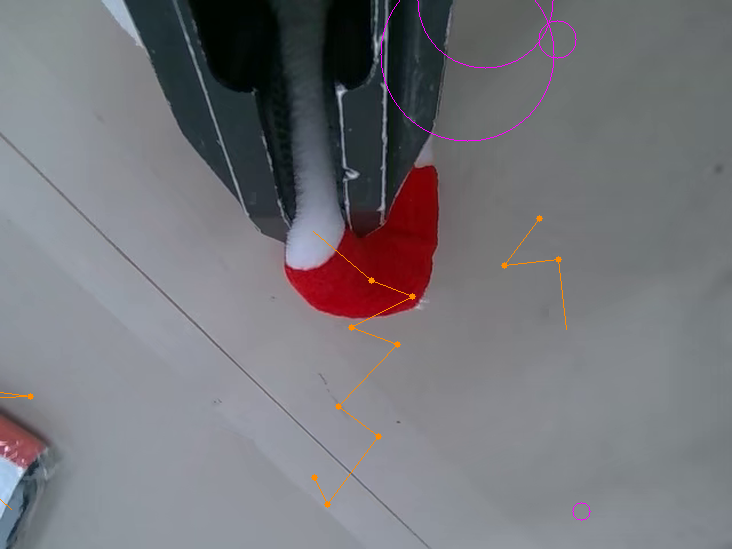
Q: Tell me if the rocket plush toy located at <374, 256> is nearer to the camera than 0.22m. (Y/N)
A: Y
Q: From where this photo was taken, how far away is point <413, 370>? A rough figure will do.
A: 0.13m
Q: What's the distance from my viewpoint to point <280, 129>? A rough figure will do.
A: 0.07m
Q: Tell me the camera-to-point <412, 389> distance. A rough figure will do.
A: 0.14m
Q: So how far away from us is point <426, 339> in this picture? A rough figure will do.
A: 0.13m
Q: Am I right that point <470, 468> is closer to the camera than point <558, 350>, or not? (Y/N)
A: N
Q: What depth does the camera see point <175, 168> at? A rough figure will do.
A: 0.11m
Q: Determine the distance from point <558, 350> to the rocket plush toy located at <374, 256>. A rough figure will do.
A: 0.06m
